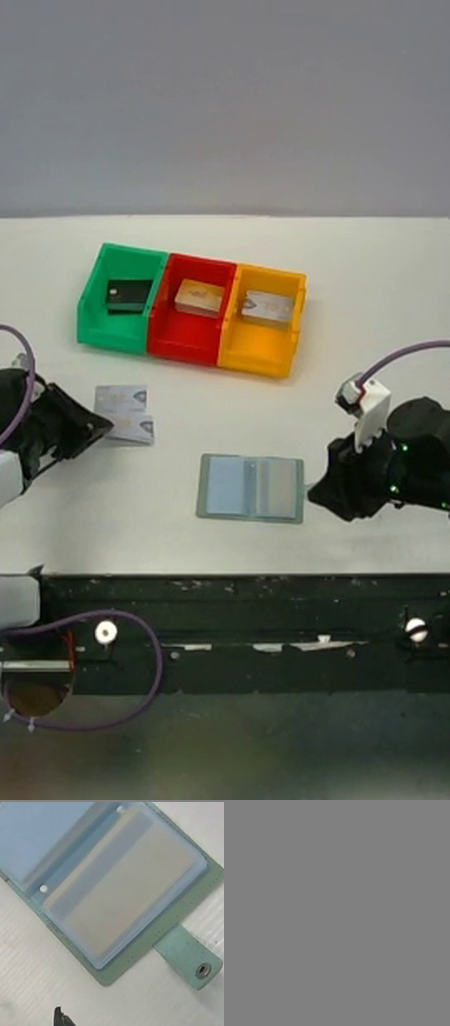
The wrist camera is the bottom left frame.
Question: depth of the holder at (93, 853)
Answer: The holder at (93, 853) sits about 30.2 cm away.

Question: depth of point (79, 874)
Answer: Point (79, 874) sits about 30.2 cm away.

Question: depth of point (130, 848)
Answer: Point (130, 848) sits about 30.0 cm away.

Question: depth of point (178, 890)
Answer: Point (178, 890) sits about 29.4 cm away.

